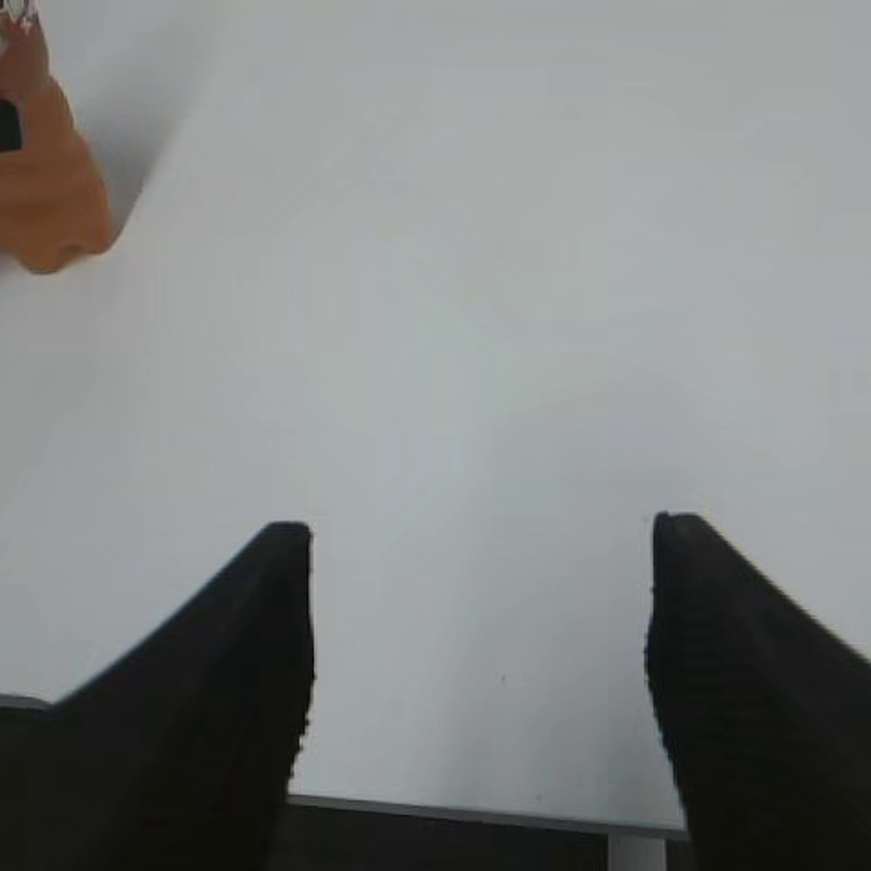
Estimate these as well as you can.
(1) After a 0.1m push forward along its pointing axis, is the end effector still shy of the bottle? Write 1 for yes and 0 for no.
Solution: 1
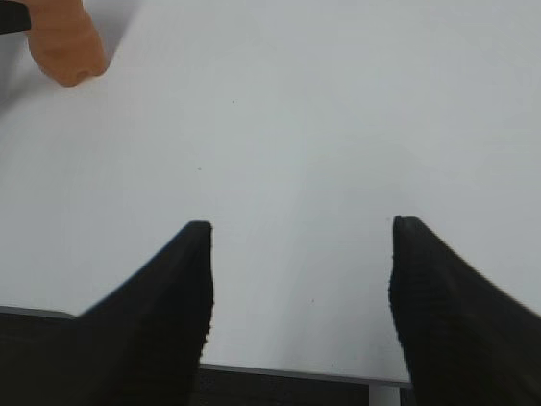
(2) After a 0.2m push forward along its pointing axis, is the end effector still shy of the bottle @ column 64, row 42? Write 1 for yes and 0 for no.
Solution: 1
